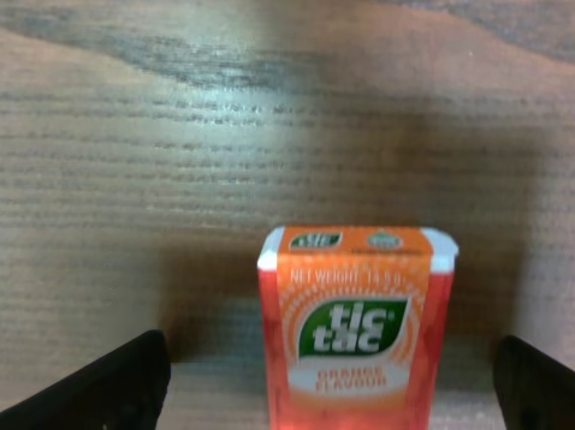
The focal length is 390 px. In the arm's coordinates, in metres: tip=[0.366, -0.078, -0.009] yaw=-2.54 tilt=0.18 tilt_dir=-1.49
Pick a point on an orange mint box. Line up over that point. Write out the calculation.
Orange mint box: at (350, 322)
Where the gripper would land: (324, 359)
Gap right in the image ≈ 0.005 m
Gap up in the image ≈ 0.020 m
Image right, in the arm's axes = (cos(yaw), sin(yaw)) = (cos(-2.54), sin(-2.54)) = (-0.824, -0.566)
Image up, in the arm's axes = (-sin(yaw), cos(yaw)) = (0.566, -0.824)
Move = gap right × image right + gap up × image up = 0.005 × (-0.824, -0.566) + 0.020 × (0.566, -0.824) = (0.007, -0.019) m
Goal = tip + move = (0.366, -0.078) + (0.007, -0.019) = (0.373, -0.097) m
Distance to move = √(0.007² + (-0.019)²) = 0.02025 m
Lined up to begin with (within 0.02 m)? 0.02025 ≥ 0.02, so no
